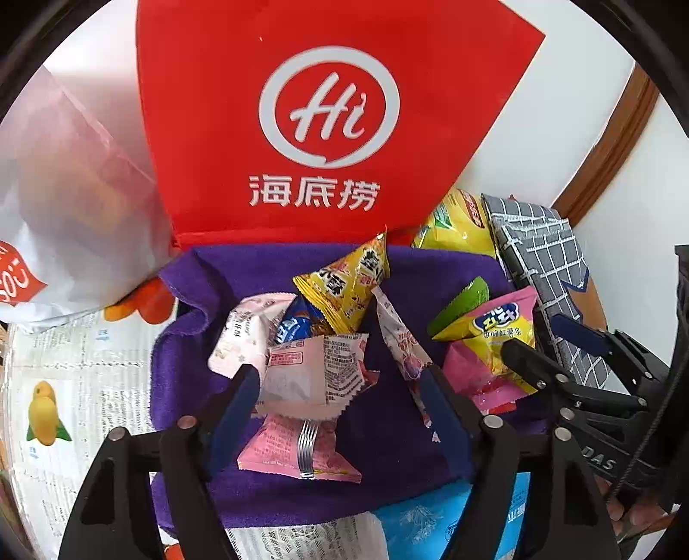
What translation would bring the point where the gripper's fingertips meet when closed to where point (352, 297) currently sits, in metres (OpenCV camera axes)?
(0.010, -0.037, 0.073)

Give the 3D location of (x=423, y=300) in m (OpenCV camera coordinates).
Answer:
(0.085, 0.001, 0.259)

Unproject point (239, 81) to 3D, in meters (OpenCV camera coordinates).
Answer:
(-0.053, -0.115, 0.097)

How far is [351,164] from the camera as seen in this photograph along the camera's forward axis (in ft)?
0.538

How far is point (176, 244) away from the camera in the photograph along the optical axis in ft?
0.730

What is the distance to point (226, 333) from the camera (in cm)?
17.8

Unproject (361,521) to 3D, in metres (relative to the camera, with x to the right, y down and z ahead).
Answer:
(0.016, 0.156, 0.136)

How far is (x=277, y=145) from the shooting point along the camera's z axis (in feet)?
0.463

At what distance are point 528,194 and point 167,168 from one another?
0.564 m

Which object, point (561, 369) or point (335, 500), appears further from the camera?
point (335, 500)

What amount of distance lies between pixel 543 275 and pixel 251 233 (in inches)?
15.43

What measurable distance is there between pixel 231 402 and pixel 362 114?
164 mm

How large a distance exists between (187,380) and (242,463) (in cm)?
6.7

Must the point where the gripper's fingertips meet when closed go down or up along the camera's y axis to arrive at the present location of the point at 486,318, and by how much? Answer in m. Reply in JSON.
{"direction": "up", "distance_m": 0.020}

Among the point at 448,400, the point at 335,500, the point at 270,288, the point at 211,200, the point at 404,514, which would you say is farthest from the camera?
the point at 270,288

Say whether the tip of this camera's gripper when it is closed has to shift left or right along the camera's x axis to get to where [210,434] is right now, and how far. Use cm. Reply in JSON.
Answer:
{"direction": "left", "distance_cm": 3.9}

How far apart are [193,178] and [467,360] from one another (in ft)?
0.766

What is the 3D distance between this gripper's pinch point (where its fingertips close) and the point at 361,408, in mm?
83

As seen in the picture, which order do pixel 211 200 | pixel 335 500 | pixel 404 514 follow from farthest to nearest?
pixel 211 200
pixel 335 500
pixel 404 514

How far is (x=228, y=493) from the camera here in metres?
0.124

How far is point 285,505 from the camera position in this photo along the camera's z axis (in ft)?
0.415

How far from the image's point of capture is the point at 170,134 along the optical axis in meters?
0.110

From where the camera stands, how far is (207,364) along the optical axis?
179 millimetres

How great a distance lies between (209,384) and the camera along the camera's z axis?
0.172 m

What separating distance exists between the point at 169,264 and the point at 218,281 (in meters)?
0.046

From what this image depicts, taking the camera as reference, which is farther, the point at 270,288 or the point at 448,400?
the point at 270,288

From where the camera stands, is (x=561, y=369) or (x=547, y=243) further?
(x=547, y=243)
